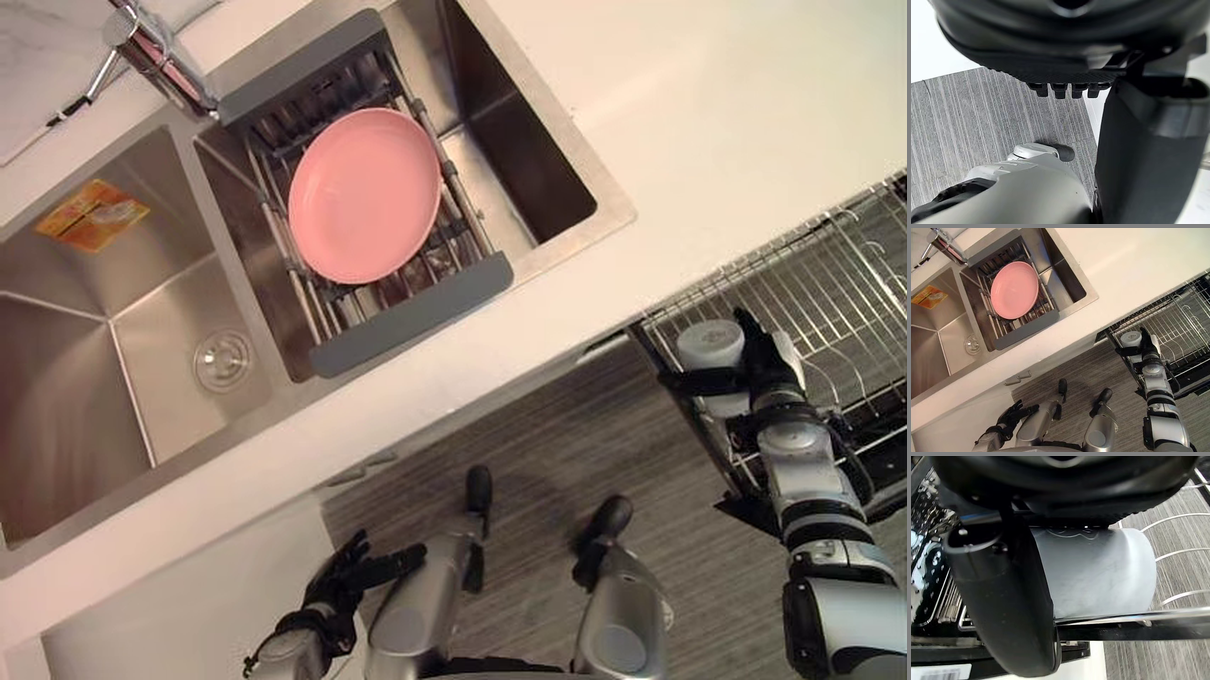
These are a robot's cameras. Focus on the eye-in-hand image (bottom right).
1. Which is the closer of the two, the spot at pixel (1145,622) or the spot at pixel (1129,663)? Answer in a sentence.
It looks like the spot at pixel (1145,622) is nearer.
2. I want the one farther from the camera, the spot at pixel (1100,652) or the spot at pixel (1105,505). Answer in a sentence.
It's the spot at pixel (1100,652).
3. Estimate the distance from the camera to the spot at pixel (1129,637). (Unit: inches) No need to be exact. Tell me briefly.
Close to 4 in.
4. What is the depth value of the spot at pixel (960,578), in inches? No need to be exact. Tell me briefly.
Maybe 2 in.
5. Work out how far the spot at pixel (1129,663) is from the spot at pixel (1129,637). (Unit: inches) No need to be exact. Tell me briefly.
Roughly 20 in.
